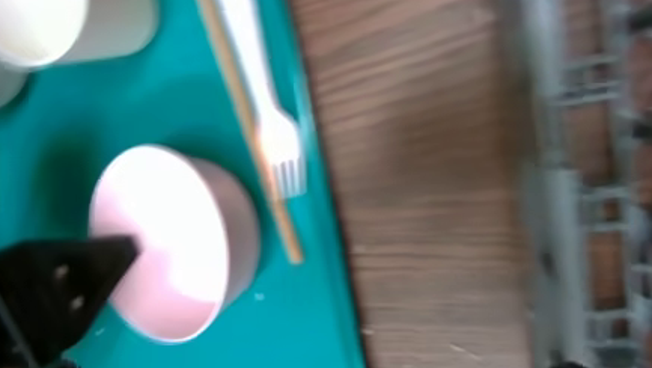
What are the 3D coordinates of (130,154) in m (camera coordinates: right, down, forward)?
(-0.122, -0.018, 0.301)

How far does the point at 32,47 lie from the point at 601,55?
301mm

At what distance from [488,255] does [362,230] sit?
0.266 feet

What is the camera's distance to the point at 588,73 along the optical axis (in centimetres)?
26.4

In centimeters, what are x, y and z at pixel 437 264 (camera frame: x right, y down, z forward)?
(7.2, 5.2, 31.7)

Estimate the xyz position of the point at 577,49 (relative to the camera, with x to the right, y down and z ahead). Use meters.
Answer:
(0.134, -0.072, 0.267)

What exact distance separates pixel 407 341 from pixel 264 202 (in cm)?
13.7

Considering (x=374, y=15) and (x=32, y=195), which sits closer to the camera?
(x=374, y=15)

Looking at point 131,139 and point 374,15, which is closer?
point 374,15

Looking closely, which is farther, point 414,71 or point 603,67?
point 414,71

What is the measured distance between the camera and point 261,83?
12.04 inches

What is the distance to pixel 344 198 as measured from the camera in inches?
12.69

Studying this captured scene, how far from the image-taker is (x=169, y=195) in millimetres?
328

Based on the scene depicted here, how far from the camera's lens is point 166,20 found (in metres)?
0.321

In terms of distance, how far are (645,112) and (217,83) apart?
0.249 m

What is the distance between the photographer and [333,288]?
32.9cm

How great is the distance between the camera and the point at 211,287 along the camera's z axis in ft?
1.110

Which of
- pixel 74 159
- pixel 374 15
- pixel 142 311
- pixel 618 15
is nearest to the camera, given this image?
pixel 618 15

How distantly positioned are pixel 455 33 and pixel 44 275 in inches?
10.47

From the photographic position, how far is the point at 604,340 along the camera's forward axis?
0.284 metres

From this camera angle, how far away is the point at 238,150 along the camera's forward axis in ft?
1.075

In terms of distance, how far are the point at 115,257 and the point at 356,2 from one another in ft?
0.724

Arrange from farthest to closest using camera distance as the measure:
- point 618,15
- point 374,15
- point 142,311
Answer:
point 142,311
point 374,15
point 618,15
